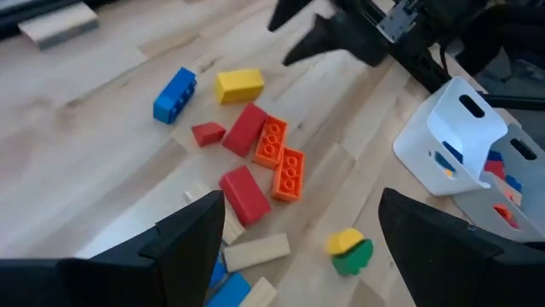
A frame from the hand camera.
What displacement of the orange block at pixel (267, 157), in camera-frame left/right, up/down and forward/back, would make it coincide with the plain red block at pixel (247, 199)?
2.1 centimetres left, then 4.6 centimetres down, then 4.7 centimetres back.

Is the orange block at pixel (267, 157) wider than a width of 6 centimetres?
No.

Is the plain red block at pixel (247, 199) narrow enough to fit between gripper fingers that open to 2 centimetres?
No.

